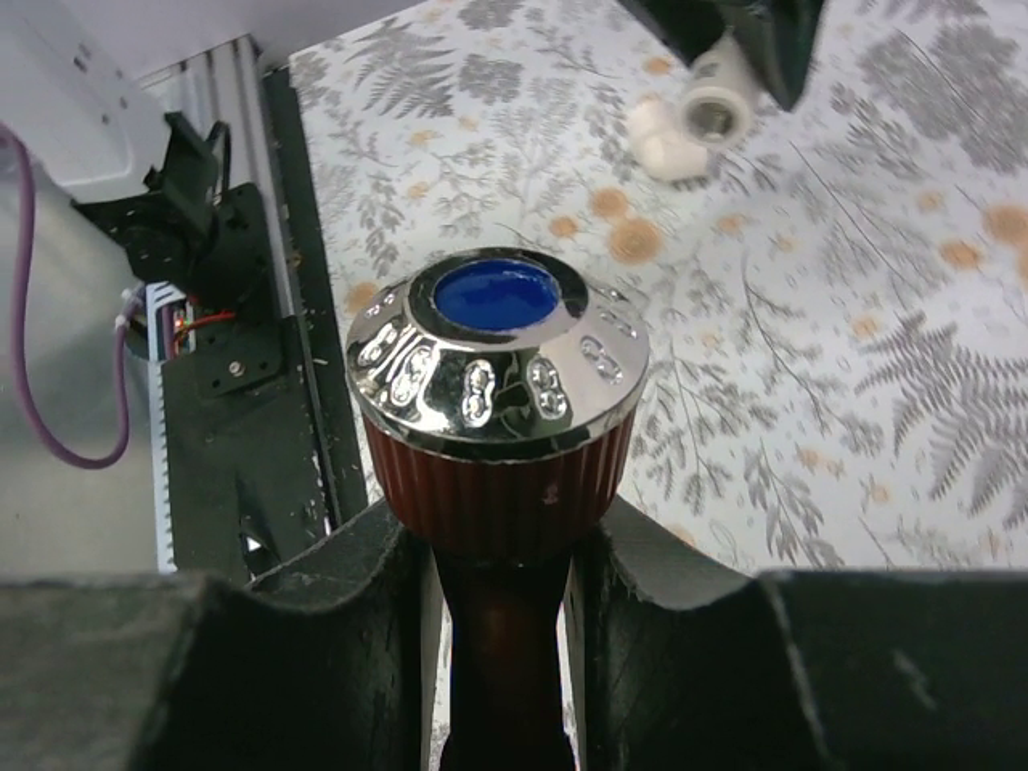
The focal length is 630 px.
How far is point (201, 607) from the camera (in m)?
0.034
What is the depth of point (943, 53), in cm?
46.6
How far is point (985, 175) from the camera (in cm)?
42.1
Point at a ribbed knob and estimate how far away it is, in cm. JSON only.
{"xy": [498, 365], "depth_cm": 7.3}
